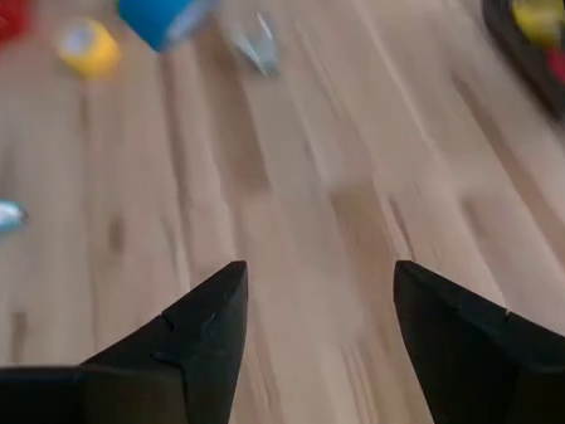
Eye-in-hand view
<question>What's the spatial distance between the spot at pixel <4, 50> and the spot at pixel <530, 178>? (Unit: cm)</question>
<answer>64.3 cm</answer>
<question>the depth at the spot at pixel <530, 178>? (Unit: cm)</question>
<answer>30.0 cm</answer>
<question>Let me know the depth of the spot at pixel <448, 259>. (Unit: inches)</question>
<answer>11.6 in</answer>
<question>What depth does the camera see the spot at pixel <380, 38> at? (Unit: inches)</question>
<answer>15.2 in</answer>
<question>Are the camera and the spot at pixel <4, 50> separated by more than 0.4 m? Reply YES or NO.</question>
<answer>YES</answer>
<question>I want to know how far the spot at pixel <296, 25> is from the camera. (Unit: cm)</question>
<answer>42.2 cm</answer>
